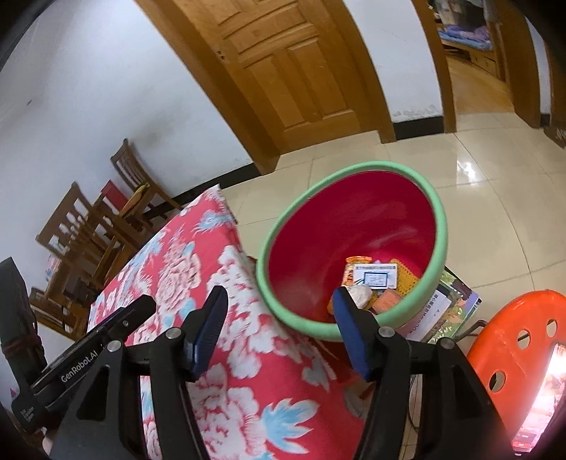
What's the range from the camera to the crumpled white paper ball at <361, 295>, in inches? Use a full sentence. The crumpled white paper ball at <361, 295> appears at a camera distance of 13.9 in.
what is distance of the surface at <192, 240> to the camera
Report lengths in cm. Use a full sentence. The range from the camera to the surface at <192, 240> is 37.2 cm.
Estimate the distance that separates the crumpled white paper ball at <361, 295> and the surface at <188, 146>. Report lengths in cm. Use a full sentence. The real-world distance between the crumpled white paper ball at <361, 295> and the surface at <188, 146> is approximately 163.5 cm.
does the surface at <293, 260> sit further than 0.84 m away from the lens No
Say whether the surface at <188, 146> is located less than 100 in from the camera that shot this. Yes
